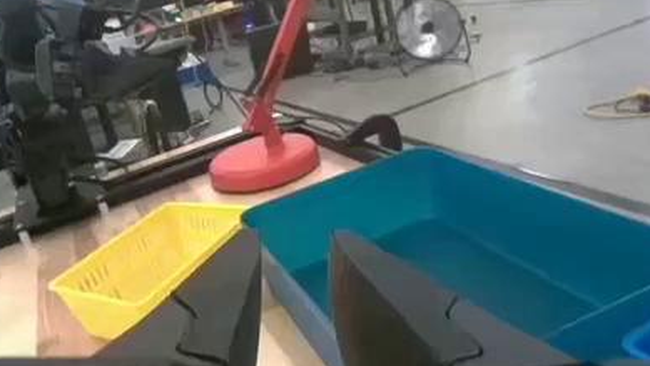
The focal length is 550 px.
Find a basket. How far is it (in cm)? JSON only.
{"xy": [92, 293], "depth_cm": 42.9}
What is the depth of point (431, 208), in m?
0.498
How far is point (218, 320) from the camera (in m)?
0.068
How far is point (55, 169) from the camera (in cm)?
72.1
